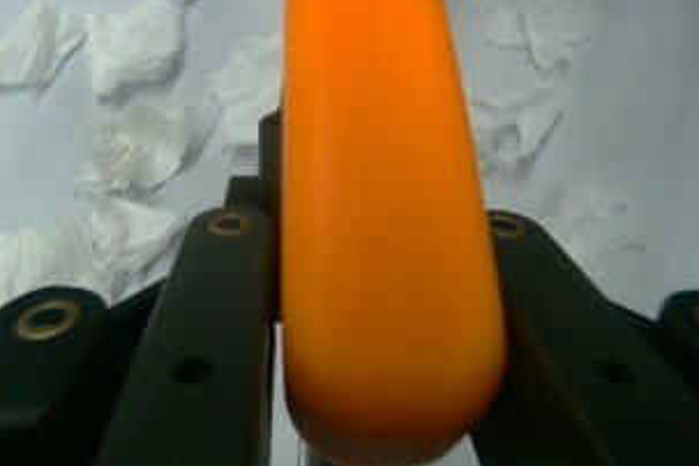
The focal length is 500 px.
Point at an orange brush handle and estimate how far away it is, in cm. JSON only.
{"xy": [395, 331], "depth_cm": 6.2}
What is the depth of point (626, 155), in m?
0.205
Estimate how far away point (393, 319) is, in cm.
6.3
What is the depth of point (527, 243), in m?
0.079
